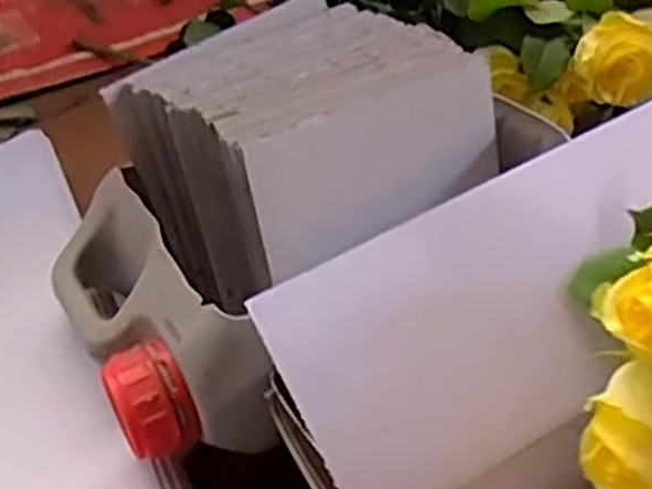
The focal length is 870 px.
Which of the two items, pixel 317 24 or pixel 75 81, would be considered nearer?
pixel 317 24

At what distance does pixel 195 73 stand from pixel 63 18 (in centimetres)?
43.5

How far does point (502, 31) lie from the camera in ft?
2.021

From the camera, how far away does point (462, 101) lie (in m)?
0.505

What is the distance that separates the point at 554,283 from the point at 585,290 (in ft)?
0.039

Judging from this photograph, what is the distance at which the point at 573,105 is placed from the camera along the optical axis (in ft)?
1.989

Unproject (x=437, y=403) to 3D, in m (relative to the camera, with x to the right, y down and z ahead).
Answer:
(0.038, 0.054, 0.301)

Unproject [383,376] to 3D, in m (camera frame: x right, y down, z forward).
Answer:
(0.019, 0.045, 0.300)

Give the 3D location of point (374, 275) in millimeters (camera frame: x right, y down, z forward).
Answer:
(17, 11, 312)

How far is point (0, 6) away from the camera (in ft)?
3.061

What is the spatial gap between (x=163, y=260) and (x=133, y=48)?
0.441 m

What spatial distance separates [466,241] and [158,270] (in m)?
0.189

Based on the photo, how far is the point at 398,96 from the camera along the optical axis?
0.485m

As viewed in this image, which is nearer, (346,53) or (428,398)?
(428,398)

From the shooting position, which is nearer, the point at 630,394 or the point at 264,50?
the point at 630,394

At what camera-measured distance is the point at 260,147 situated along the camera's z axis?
17.71 inches

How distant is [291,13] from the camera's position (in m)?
0.567

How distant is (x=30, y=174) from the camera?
0.636 m

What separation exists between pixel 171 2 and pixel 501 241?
67.8 centimetres

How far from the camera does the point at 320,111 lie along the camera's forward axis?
0.467 meters

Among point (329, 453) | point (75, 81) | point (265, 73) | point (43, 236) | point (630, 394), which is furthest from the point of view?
point (75, 81)

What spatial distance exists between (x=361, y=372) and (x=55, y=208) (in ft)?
1.256

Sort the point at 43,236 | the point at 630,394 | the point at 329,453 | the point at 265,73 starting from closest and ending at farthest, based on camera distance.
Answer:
the point at 630,394 < the point at 329,453 < the point at 265,73 < the point at 43,236
